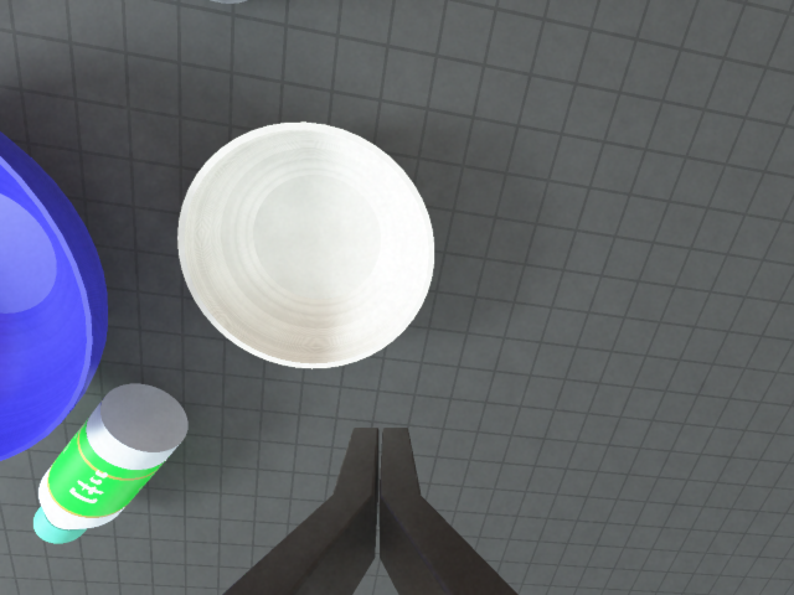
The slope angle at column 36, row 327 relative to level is 32 deg.
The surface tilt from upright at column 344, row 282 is 90 deg.
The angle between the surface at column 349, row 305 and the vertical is 54 deg.
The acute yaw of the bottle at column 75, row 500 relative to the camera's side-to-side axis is 48 deg.
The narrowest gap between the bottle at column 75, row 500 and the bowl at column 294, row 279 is 79 millimetres.
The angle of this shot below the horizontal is 69 deg.
